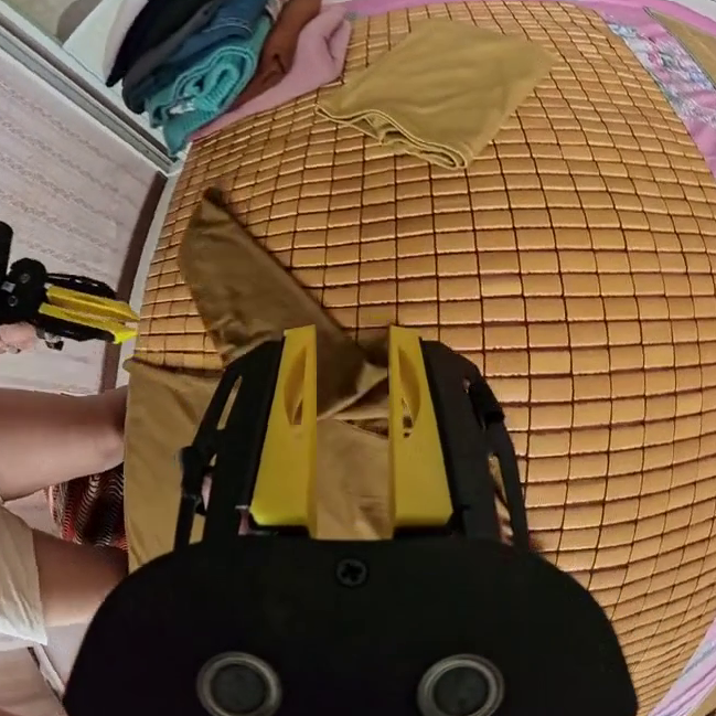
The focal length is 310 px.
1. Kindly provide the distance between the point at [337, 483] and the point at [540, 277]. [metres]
0.260
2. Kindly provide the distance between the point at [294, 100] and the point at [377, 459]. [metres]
0.499
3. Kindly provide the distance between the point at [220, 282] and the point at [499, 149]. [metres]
0.349
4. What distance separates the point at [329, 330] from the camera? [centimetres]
29.0
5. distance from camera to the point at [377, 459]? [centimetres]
27.0
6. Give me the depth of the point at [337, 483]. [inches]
11.0
